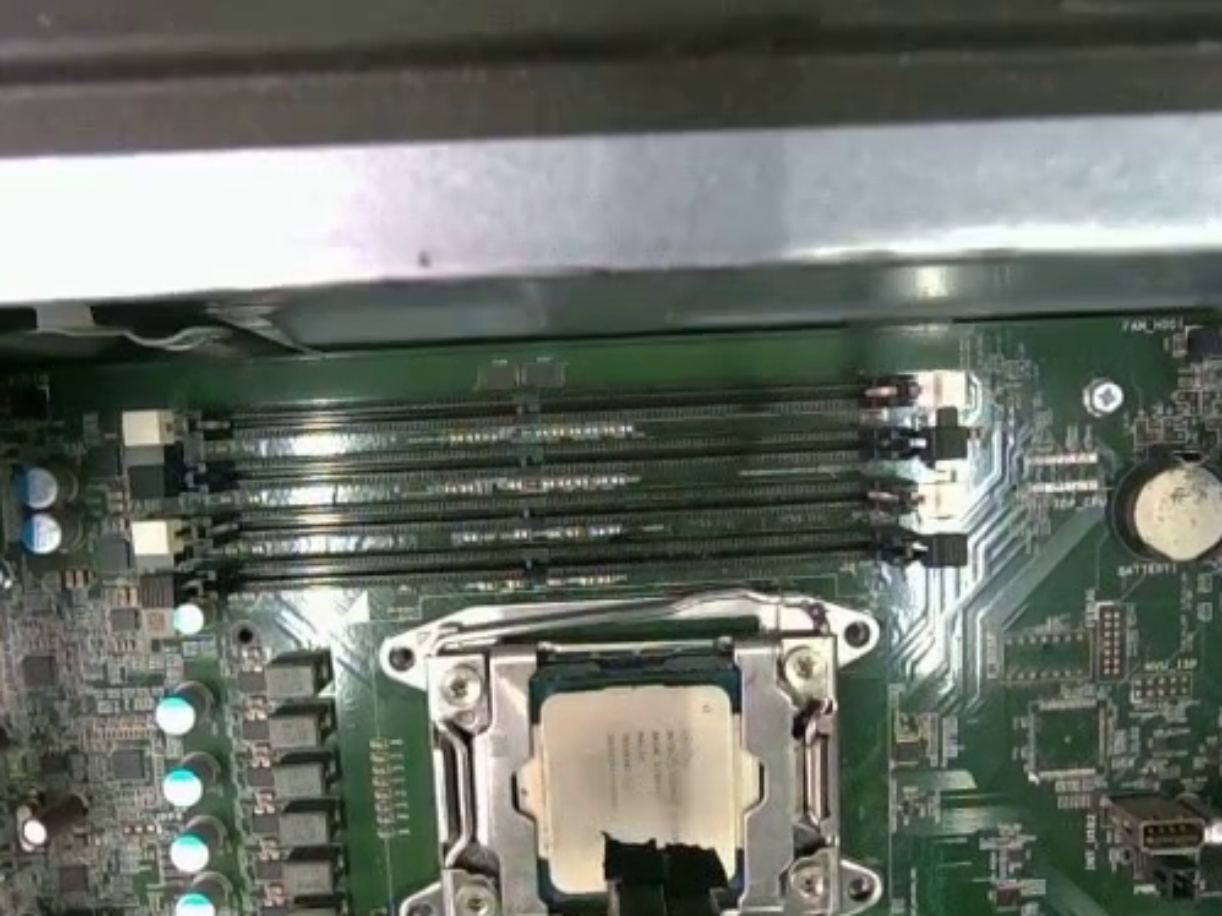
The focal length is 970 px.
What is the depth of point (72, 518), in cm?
19.6
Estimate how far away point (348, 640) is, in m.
0.201
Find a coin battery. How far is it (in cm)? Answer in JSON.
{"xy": [1171, 505], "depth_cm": 19.7}
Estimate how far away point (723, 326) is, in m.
0.193
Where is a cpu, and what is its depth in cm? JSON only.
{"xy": [630, 760], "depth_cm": 19.8}
